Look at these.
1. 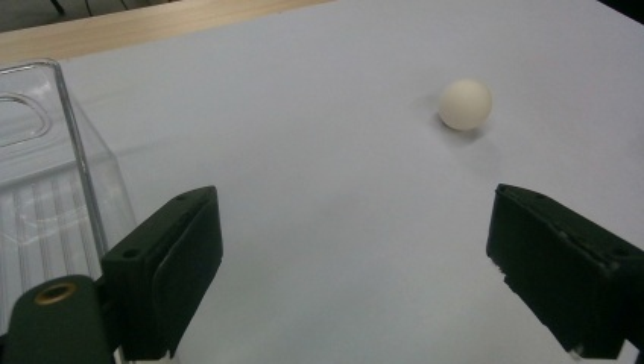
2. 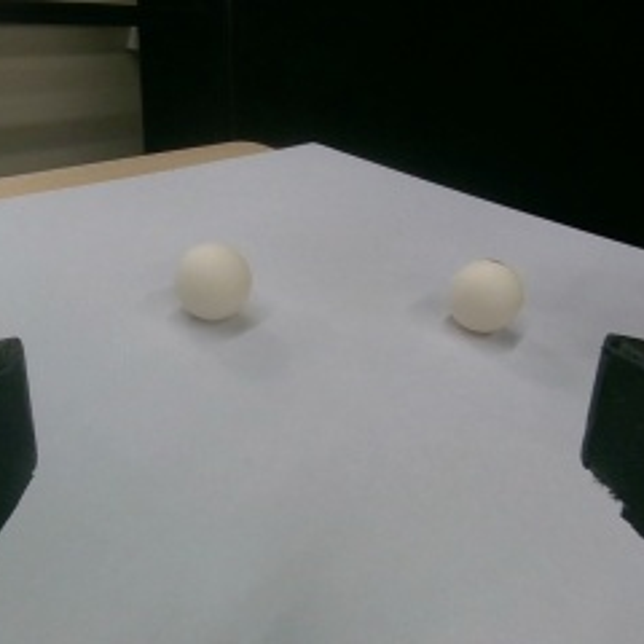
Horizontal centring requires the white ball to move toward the right.
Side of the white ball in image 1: right.
